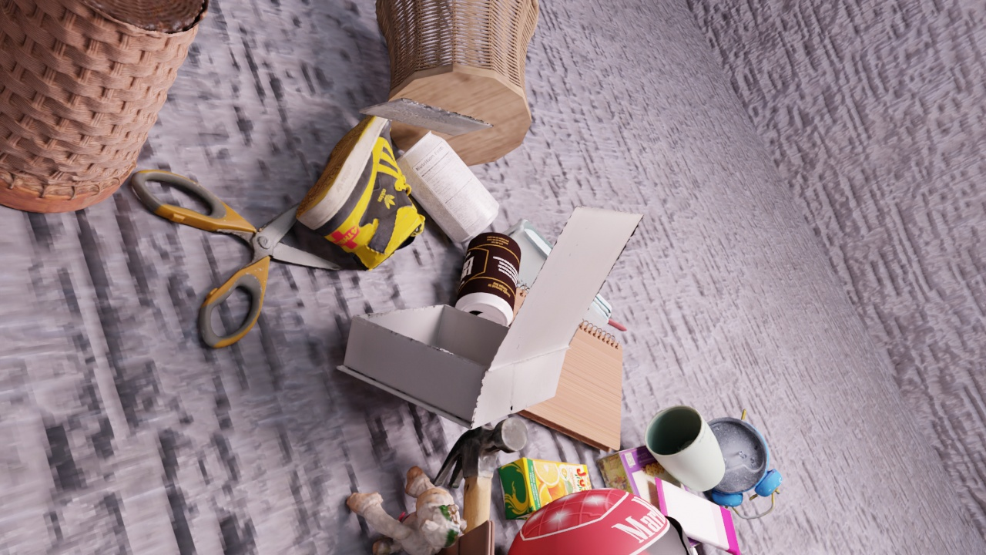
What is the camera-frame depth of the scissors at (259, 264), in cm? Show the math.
Edges: (138, 170), (251, 328)
Physical size across the view: about 18.7 cm
Size in the image = sqrt((251 - 138)^2 + (328 - 170)^2) = 194 px
Focal length: about 710 px
Distance = focal length * physical size / size in the image = 710 * 18.7 / 194 = 68.4 cm
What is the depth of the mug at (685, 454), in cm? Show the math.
Edges: (657, 413), (718, 483)
Physical size across the view: about 12.9 cm
Size in the image = sqrt((718 - 657)^2 + (483 - 413)^2) = 93 px
Distance = focal length * physical size / size in the image = 710 * 12.9 / 93 = 98.5 cm
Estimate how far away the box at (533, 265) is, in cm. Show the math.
Edges: (506, 229), (602, 328)
Physical size across the view: about 19.6 cm
Size in the image = sqrt((602 - 506)^2 + (328 - 229)^2) = 138 px
Distance = focal length * physical size / size in the image = 710 * 19.6 / 138 = 100.8 cm
